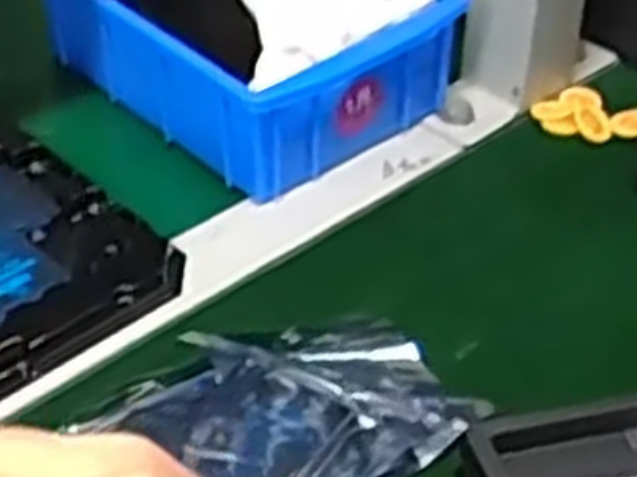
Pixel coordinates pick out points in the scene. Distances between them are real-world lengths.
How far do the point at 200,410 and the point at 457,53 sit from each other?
0.837ft

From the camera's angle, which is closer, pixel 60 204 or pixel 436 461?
pixel 436 461

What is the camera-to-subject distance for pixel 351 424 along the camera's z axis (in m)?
0.452

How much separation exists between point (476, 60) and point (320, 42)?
0.326 feet

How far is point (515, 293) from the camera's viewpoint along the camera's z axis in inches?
21.69

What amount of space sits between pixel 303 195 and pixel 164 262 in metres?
0.082

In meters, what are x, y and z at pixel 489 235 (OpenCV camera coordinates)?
(0.077, -0.002, 0.573)

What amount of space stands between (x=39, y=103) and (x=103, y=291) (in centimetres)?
18.2

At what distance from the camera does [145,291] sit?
51.0cm

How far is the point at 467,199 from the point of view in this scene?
587 mm

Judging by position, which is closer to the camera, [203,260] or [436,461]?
[436,461]

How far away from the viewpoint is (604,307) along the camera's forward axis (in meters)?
0.531

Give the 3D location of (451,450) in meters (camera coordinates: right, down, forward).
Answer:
(0.046, 0.074, 0.449)

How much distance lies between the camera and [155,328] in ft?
1.653

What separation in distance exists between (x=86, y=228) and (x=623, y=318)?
0.755 feet

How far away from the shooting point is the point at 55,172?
57.3cm

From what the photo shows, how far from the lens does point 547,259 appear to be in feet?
1.826

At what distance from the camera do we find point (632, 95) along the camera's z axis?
671mm

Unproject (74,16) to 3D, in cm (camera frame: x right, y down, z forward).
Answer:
(-12.6, -11.4, 62.6)

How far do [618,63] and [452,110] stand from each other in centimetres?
10.8
